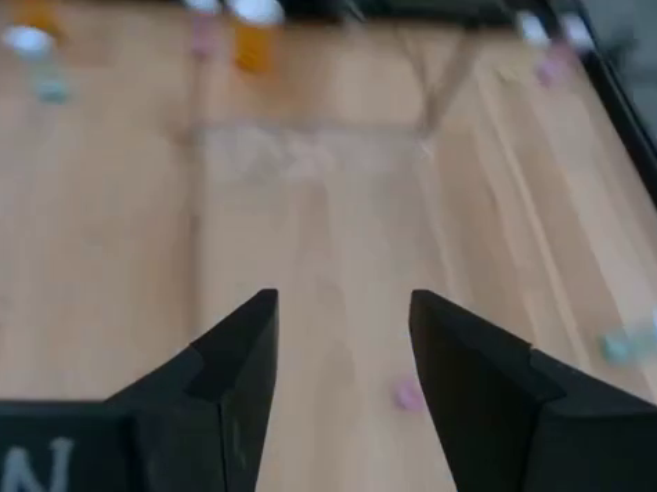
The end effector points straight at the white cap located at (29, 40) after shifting 23.8 centimeters to the left and 8.2 centimeters up.
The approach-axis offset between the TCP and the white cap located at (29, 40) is 31.1 centimeters.
